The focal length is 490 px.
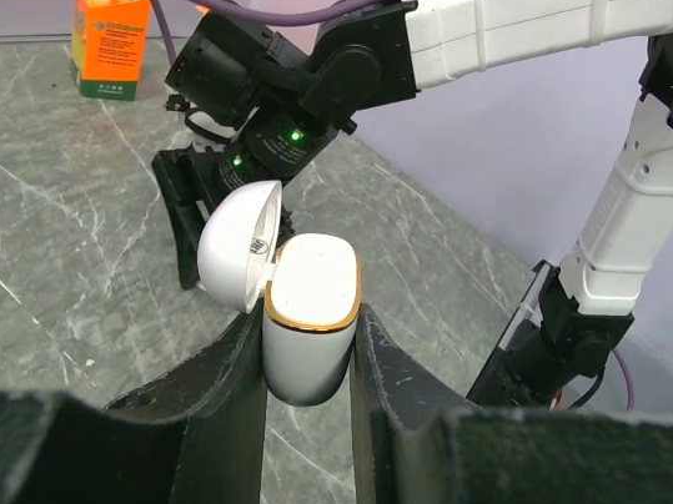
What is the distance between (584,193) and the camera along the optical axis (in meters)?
0.73

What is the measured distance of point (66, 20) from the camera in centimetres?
69.9

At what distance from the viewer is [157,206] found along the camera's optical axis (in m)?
0.53

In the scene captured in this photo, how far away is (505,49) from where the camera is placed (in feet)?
0.98

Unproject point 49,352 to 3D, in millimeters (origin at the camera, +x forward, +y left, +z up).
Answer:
(369, 219, -77)

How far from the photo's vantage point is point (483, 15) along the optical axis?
28.7cm

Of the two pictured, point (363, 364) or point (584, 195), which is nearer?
point (363, 364)

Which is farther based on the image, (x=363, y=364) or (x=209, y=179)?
(x=209, y=179)

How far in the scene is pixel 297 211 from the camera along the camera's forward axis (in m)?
0.63

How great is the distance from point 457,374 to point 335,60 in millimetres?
370

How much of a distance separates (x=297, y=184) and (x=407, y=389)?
23.83 inches

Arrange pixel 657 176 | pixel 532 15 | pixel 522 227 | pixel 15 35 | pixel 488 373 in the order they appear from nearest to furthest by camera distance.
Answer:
pixel 532 15
pixel 657 176
pixel 488 373
pixel 15 35
pixel 522 227

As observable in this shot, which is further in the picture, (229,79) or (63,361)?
(63,361)

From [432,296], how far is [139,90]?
487 millimetres

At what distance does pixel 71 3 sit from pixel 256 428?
0.79 metres

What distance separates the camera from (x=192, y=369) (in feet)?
0.30

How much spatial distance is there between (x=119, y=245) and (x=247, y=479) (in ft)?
1.38

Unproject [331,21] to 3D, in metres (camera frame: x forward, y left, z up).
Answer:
(0.308, 0.003, 0.145)

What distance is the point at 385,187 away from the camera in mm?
766

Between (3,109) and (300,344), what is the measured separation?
589 millimetres

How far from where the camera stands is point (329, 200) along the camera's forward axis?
674 millimetres

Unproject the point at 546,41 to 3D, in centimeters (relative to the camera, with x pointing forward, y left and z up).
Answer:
(29.7, -12.8, 12.8)

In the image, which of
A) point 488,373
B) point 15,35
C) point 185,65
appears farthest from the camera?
point 15,35
